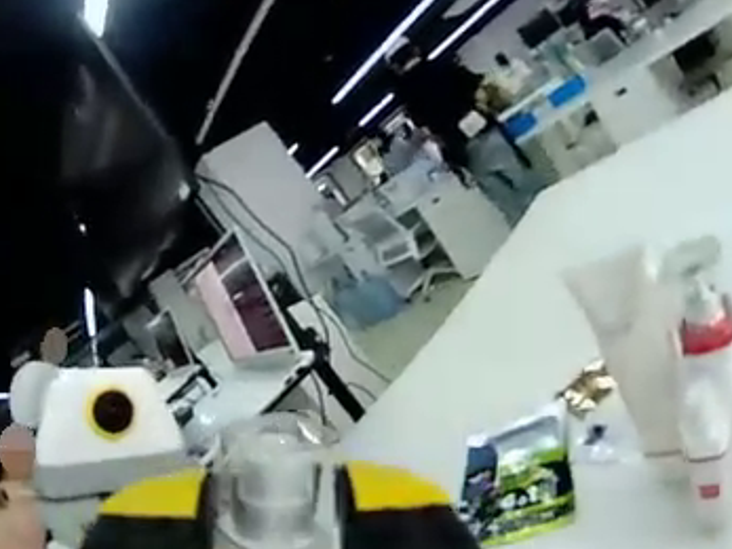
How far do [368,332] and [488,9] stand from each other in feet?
13.23

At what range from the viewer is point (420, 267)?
141.62 inches

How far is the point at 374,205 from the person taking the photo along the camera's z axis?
359.4cm

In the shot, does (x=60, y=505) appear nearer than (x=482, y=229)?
Yes

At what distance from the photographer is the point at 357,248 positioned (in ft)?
12.82

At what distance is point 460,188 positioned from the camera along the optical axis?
9.447ft

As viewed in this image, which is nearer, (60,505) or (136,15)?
(60,505)

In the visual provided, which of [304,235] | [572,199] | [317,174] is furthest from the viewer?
[317,174]

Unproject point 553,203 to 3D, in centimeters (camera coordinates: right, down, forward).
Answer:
(46.9, -16.9, 101.6)

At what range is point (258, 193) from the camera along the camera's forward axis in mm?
4681

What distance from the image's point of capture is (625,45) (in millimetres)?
2900

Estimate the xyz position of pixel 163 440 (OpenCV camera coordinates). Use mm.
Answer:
(-97, 83, 191)

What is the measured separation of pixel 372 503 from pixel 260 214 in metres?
4.72

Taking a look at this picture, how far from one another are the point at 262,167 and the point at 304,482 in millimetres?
4965

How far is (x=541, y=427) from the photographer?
40.7 cm

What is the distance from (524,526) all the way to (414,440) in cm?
25.1

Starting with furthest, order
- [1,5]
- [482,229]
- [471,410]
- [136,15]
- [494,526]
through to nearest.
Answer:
[482,229] → [136,15] → [1,5] → [471,410] → [494,526]

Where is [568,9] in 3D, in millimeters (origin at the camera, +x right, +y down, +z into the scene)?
(2275, -2690, 3692)

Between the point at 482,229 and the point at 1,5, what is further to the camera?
the point at 482,229

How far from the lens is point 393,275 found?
3.73 metres

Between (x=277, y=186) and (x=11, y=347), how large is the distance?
3.73m

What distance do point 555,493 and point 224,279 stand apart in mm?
671

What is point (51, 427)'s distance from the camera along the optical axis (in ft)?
0.51
